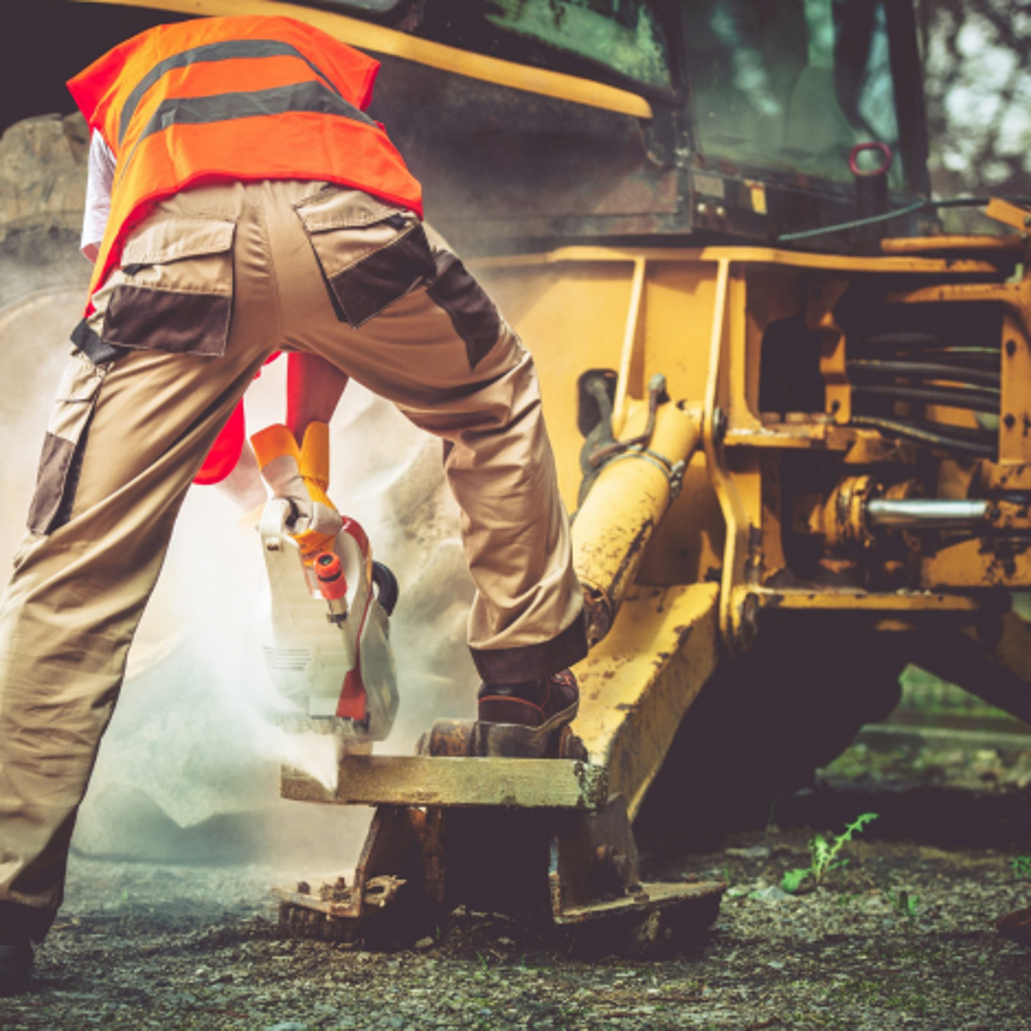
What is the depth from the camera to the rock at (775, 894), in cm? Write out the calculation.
Edge pixels: (748, 896), (795, 896)
Physical size across the line of sight ~ 10.7 cm
Size in pixels = 795 - 748 = 47 px
Focal length ~ 2790 px
Depth = focal length * physical size / size in pixels = 2790 * 10.7 / 47 = 635.2 cm
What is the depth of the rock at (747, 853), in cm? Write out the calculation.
Edge pixels: (726, 854), (769, 851)
Physical size across the line of sight ~ 11.6 cm
Size in pixels = sqrt((769 - 726)**2 + (854 - 851)**2) = 43 px
Depth = focal length * physical size / size in pixels = 2790 * 11.6 / 43 = 752.7 cm
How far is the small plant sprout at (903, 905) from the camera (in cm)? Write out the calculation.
Edge pixels: (904, 888), (904, 924)
Physical size across the line of sight ~ 7.7 cm
Size in pixels = 924 - 888 = 36 px
Depth = focal length * physical size / size in pixels = 2790 * 7.7 / 36 = 596.8 cm
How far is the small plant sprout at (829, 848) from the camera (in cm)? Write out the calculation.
Edge pixels: (861, 814), (795, 893)
Physical size across the line of sight ~ 23.7 cm
Size in pixels = sqrt((861 - 795)**2 + (893 - 814)**2) = 103 px
Depth = focal length * physical size / size in pixels = 2790 * 23.7 / 103 = 642.0 cm
